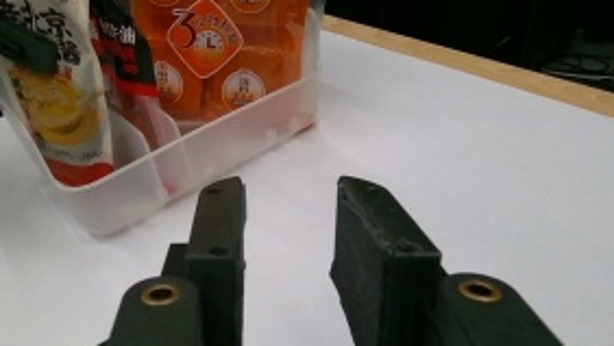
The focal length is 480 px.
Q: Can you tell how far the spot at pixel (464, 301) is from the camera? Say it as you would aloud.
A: sixty-nine millimetres
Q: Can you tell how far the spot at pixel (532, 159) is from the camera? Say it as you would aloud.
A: three hundred fifty-three millimetres
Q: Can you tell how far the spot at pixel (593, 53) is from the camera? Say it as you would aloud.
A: one thousand nine hundred fifty-six millimetres
